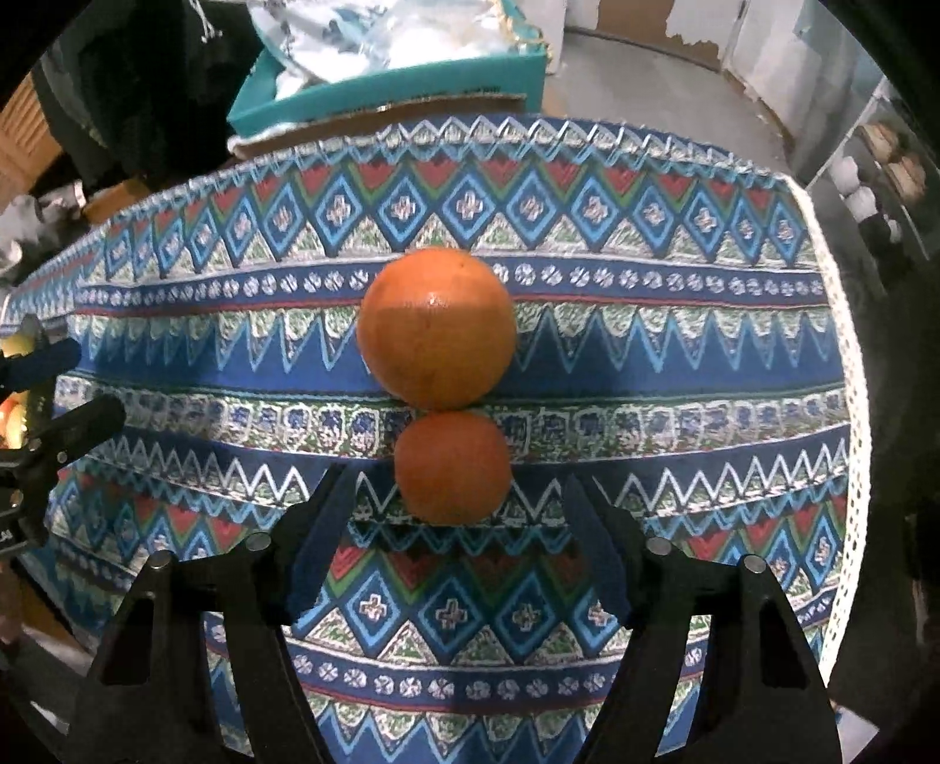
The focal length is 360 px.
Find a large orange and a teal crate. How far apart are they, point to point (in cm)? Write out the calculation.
Large orange: at (435, 332), depth ~ 12.3 cm
Teal crate: at (514, 73), depth ~ 26.3 cm
Offset across the image ~ 29.9 cm
Depth offset = 26.3 - 12.3 = 14.0 cm
Straight-line distance = sqrt(offset across the image**2 + depth offset**2) = sqrt(29.9**2 + 14.0**2) = 33.0 cm
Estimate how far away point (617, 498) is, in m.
0.146
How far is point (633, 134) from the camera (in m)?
0.169
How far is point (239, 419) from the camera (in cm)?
17.1
